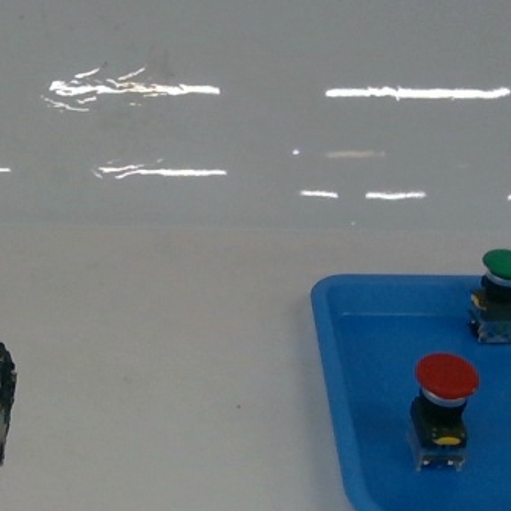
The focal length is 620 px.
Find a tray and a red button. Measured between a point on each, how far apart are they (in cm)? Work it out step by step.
Tray: pixel (346, 452), depth ≈ 39.3 cm
Red button: pixel (449, 377), depth ≈ 38.6 cm
Gap in the image plane ≈ 8.0 cm
Depth gap = 39.3 - 38.6 = 0.7 cm
Straight-line distance = √(gap in the image plane² + depth gap²) = √(8.0² + 0.7²) = 8.0 cm
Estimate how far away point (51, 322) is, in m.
0.568
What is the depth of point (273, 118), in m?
0.714
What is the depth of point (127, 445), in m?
0.445
